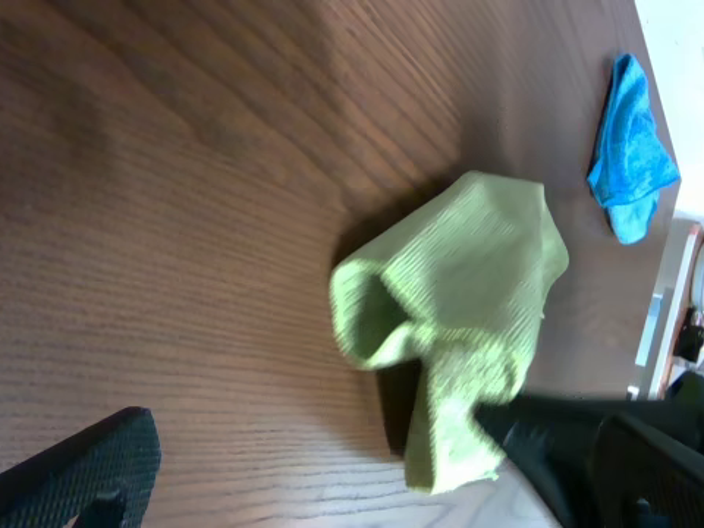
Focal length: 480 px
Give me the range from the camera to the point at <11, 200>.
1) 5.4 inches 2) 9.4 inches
1
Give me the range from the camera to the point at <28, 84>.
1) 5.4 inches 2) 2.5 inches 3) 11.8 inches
1
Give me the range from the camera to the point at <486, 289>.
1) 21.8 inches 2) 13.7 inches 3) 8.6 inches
3
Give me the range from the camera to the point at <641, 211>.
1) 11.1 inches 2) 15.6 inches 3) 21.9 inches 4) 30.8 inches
3
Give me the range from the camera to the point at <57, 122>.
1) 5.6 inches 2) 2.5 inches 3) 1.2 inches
1
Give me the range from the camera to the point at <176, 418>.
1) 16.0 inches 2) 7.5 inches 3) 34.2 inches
2
